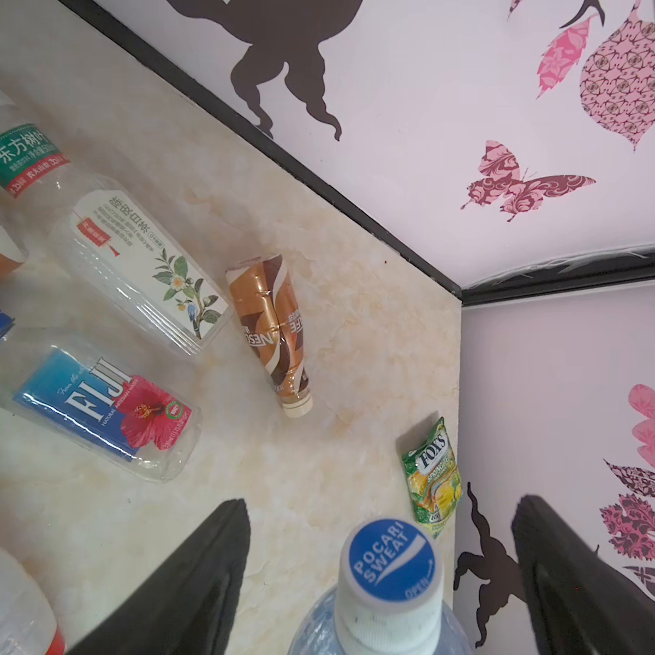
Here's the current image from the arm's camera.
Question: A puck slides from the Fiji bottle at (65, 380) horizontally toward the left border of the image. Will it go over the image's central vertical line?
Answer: No.

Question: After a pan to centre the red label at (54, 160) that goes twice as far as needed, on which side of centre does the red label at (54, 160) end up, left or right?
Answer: Right.

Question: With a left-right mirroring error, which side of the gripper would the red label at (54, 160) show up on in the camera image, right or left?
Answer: Right.

